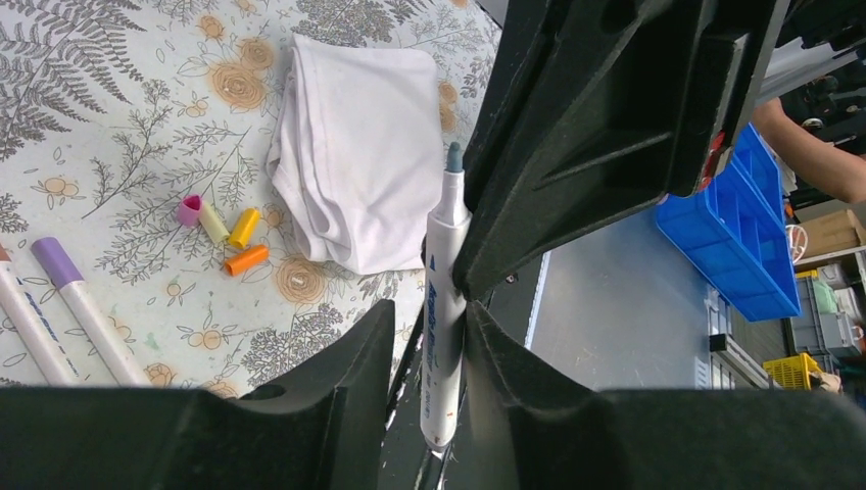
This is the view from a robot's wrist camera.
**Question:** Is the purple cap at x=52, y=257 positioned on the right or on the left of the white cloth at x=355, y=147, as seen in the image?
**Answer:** left

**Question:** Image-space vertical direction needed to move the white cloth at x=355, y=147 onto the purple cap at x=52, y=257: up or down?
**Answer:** down

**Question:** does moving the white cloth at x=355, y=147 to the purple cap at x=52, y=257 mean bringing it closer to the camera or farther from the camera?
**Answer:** closer

